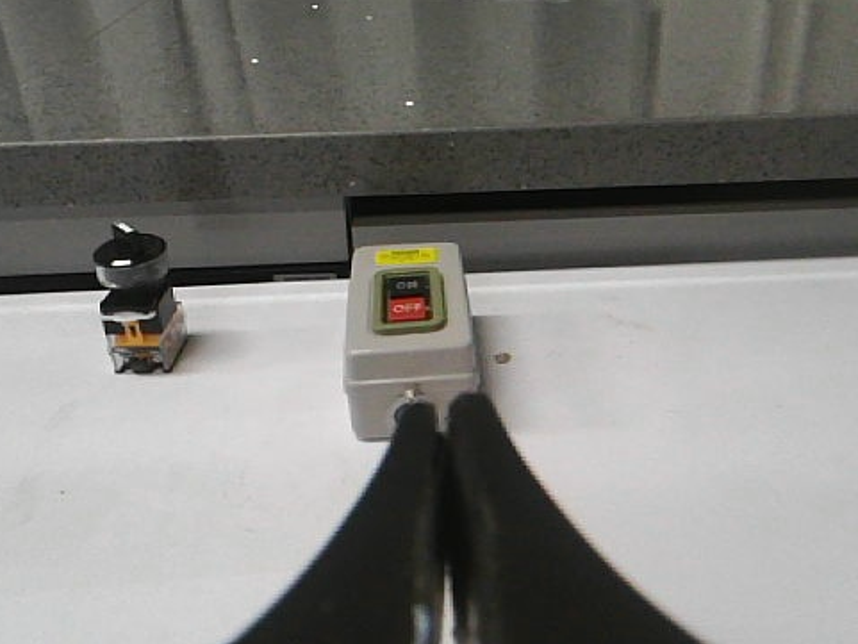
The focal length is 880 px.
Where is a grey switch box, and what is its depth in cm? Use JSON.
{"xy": [411, 343], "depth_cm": 38.1}
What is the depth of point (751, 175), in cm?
50.8
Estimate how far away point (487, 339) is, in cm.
47.1
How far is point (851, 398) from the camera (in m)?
0.416
